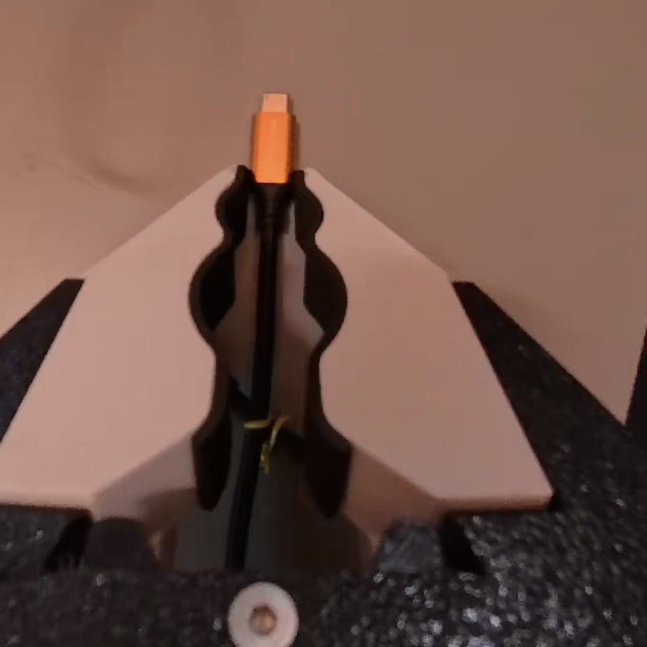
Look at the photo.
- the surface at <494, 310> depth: 0.095m
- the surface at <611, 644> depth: 0.060m
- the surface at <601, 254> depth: 0.166m
